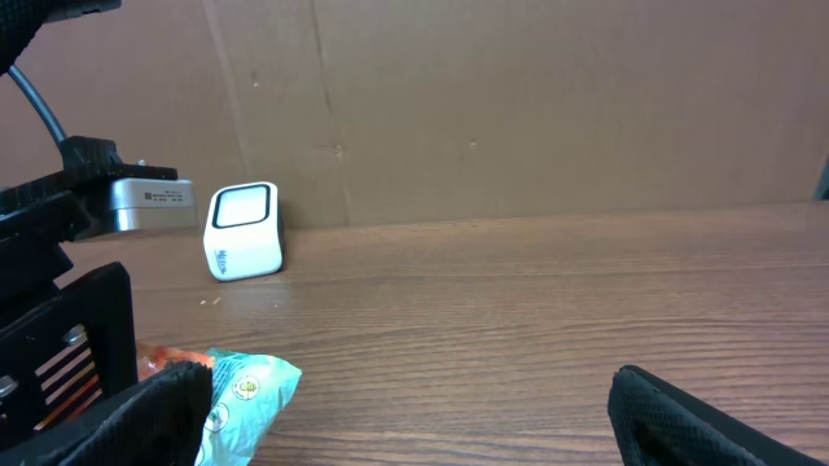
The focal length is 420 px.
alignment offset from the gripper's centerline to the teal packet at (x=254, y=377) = left: 78 millimeters and down: 81 millimeters
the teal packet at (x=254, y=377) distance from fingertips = 142 millimeters
